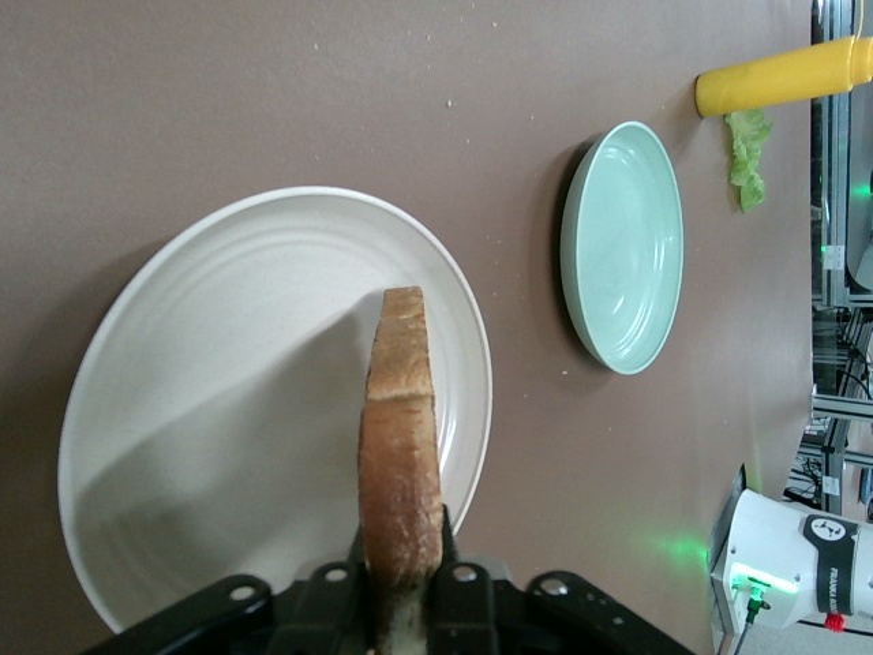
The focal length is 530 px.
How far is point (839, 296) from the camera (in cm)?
176.9
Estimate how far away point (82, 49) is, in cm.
17.3
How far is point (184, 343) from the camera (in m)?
0.188
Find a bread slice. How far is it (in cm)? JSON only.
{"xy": [398, 463], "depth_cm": 11.6}
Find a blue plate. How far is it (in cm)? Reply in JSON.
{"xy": [622, 212], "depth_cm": 45.1}
